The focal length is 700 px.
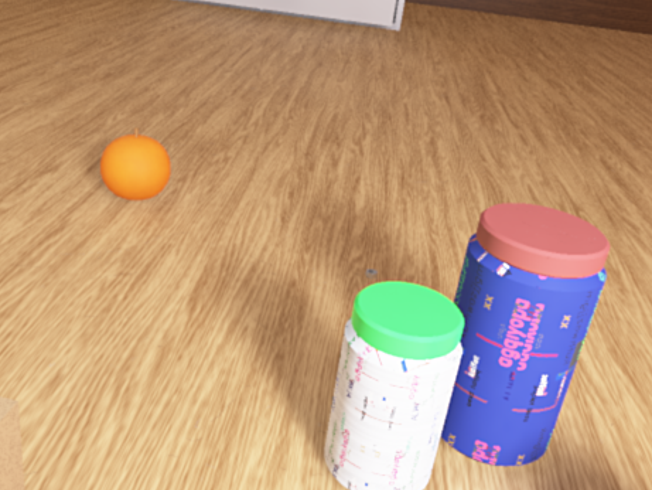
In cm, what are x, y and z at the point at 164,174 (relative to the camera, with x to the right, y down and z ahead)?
(-17.0, -7.4, 72.3)

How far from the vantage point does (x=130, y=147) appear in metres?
0.702

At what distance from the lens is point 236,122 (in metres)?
1.038

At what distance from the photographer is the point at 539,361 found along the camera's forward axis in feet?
1.340

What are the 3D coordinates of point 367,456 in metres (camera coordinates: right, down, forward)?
(0.023, 0.118, 0.392)

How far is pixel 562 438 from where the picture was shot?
1.589ft

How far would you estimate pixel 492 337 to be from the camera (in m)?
0.410

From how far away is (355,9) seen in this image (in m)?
1.970

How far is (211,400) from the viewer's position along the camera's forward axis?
468 mm

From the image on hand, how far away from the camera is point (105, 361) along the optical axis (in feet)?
1.604

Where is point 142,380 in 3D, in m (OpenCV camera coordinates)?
(-0.127, 0.093, 0.477)

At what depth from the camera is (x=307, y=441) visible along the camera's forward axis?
0.446m
